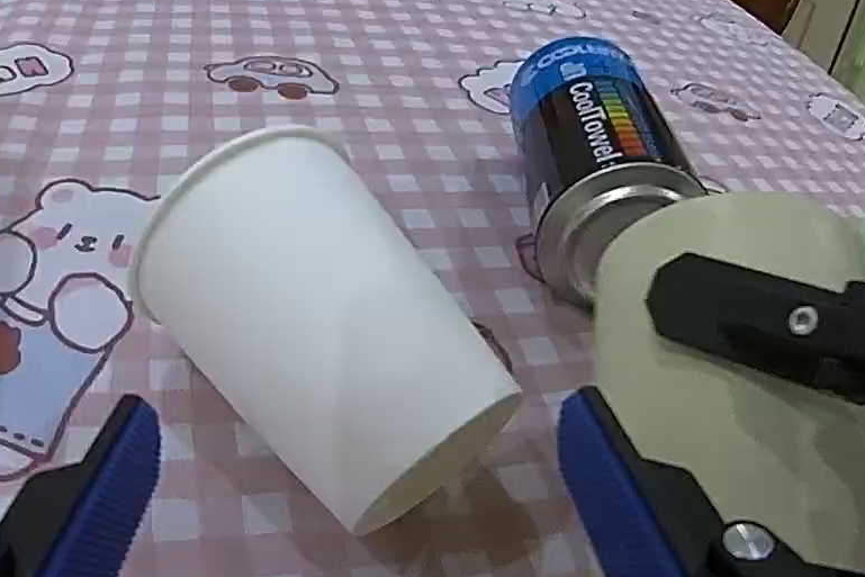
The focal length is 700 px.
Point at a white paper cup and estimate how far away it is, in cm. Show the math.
Position in the image: (271, 266)
Edge pixels: (232, 406), (409, 244)
Span in pixels = √((409 - 232)² + (406 - 244)²) = 240 px
True span ≈ 5.6 cm
Depth = focal length · true span / span in pixels = 700 · 5.6 / 240 = 16.3 cm
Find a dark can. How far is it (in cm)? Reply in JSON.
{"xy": [603, 159], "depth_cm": 21.6}
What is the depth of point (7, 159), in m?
0.271
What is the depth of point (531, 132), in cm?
26.8
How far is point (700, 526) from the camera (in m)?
0.074
